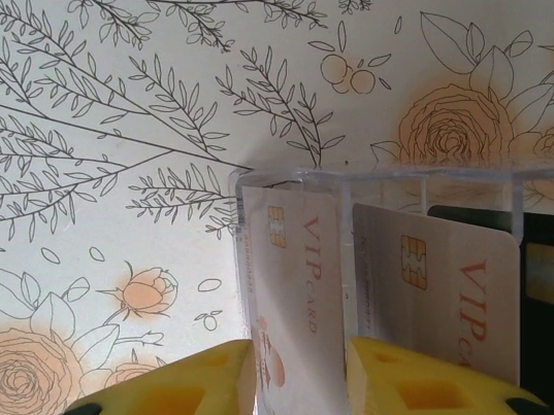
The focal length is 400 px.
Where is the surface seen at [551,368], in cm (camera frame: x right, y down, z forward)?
(5.3, 3.1, 7.4)

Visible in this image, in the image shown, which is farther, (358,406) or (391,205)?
(391,205)

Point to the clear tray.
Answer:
(418, 176)

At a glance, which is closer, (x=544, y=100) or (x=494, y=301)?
(x=494, y=301)

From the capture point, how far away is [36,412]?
14.9cm

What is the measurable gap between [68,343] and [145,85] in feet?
0.308

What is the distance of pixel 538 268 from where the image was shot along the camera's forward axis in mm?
76

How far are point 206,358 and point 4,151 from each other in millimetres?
105

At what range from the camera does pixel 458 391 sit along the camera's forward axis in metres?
0.067

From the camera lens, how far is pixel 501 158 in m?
0.136

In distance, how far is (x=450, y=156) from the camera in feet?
0.447

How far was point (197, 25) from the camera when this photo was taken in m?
0.130

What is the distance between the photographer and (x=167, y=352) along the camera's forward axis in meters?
0.146

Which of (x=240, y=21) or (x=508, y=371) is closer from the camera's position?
(x=508, y=371)

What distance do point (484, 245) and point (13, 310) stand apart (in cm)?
15.0

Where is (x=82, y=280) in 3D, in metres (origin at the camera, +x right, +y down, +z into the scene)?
(-0.067, 0.025, 0.142)

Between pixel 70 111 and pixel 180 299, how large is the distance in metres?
0.072

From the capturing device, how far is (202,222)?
13.9 centimetres
